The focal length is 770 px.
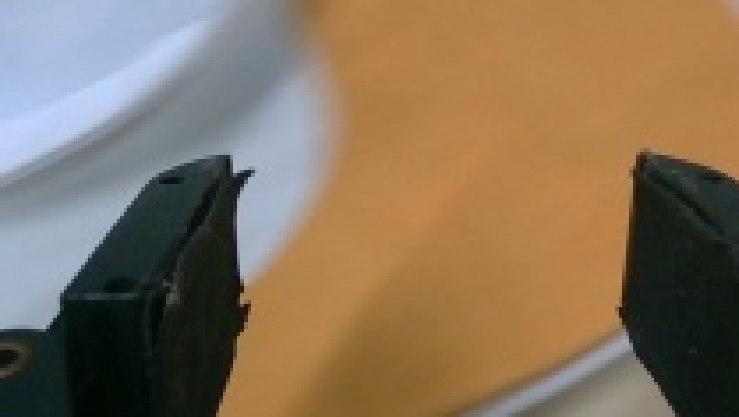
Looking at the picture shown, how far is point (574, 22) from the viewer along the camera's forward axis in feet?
0.685

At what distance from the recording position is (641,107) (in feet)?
0.644

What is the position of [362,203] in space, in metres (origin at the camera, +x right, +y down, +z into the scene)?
(-0.002, -0.001, 0.177)

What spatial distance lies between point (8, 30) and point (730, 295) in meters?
0.189

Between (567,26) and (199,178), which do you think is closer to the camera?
(199,178)

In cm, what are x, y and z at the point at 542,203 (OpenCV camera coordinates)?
(4.0, -0.1, 18.0)

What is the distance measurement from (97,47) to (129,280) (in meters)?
0.144

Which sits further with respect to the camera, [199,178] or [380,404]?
[380,404]

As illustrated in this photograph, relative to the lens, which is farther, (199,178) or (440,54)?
(440,54)

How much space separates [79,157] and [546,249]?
11.1 centimetres

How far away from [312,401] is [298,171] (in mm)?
54

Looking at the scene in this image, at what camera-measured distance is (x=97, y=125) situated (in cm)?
18.4

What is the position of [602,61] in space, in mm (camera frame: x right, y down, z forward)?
(63, -39, 203)

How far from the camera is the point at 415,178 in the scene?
18.0 centimetres

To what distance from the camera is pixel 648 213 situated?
0.311 feet

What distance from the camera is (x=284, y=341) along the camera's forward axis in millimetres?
161

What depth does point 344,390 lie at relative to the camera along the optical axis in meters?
0.157

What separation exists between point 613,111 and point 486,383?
80 millimetres

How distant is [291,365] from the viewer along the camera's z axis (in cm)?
15.8

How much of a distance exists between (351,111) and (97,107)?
0.062 m

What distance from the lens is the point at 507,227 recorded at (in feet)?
0.577
